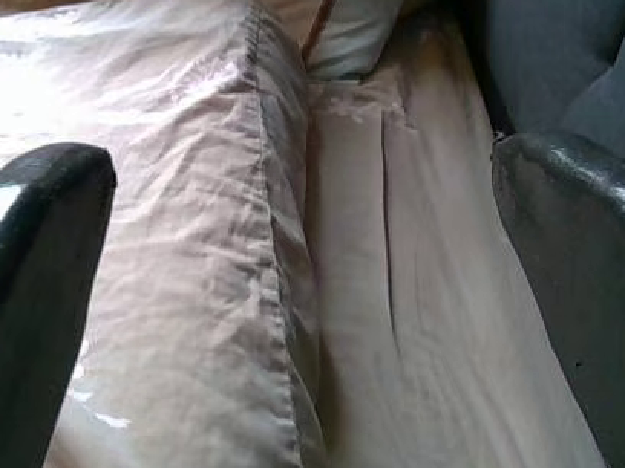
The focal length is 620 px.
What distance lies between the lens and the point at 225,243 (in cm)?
38.4

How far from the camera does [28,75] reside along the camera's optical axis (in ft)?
1.747

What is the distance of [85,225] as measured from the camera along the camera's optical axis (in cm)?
8.6

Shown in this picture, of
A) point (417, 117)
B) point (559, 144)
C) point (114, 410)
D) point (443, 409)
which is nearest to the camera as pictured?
point (559, 144)

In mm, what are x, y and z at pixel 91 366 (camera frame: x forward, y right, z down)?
(310, -111, 65)

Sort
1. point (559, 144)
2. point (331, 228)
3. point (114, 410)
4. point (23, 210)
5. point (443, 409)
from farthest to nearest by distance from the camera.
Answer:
point (331, 228), point (443, 409), point (114, 410), point (559, 144), point (23, 210)

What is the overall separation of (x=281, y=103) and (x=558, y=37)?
23.7 centimetres

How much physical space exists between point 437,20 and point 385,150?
11.10 inches

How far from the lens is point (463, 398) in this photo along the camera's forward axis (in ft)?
1.477

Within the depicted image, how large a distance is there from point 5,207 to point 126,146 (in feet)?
1.311

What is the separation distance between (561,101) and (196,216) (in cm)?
30.9

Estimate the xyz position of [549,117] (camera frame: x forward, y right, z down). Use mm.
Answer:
(517, 201, -101)

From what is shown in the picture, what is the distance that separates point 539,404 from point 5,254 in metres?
0.452

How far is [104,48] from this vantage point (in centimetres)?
54.7

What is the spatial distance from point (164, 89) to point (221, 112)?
0.202ft

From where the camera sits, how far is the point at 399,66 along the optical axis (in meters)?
0.727

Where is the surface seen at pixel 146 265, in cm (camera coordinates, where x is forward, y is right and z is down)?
(36.5, -9.9, 1.8)

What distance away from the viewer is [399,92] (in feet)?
2.275

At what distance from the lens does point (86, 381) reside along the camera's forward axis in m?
0.303

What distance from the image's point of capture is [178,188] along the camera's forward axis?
0.413 m

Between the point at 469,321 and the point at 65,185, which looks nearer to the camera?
the point at 65,185

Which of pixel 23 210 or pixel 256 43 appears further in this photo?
pixel 256 43

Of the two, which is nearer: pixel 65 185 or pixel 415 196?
pixel 65 185
